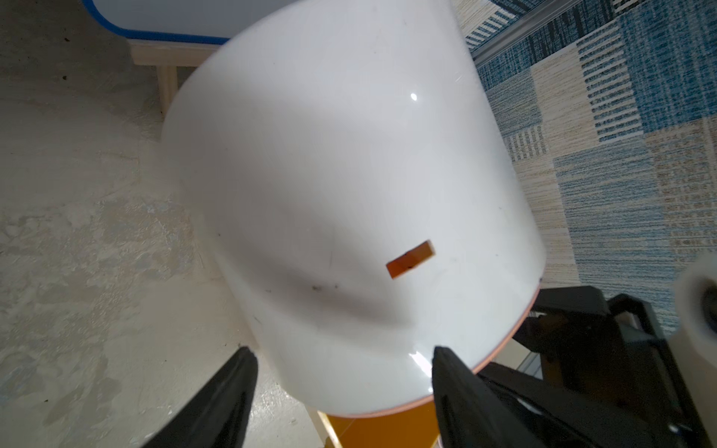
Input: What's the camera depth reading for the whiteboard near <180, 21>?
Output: 19.8 cm.
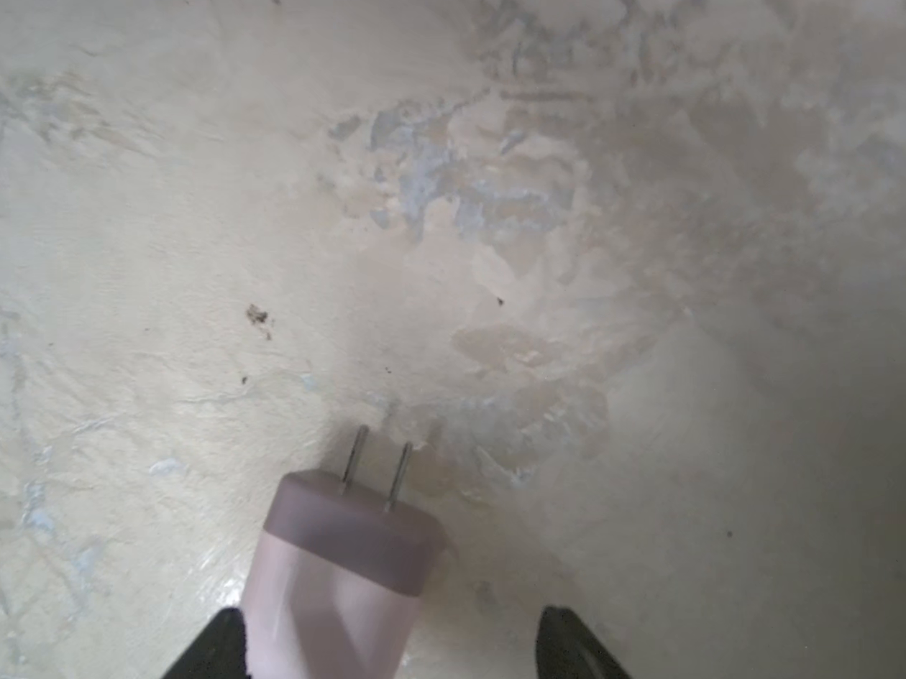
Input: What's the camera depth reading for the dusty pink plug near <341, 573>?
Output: 11.4 cm.
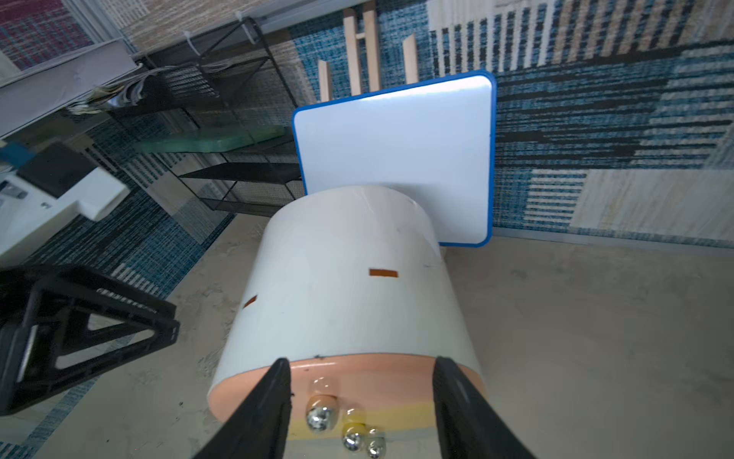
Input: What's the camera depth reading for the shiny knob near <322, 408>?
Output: 17.1 cm.
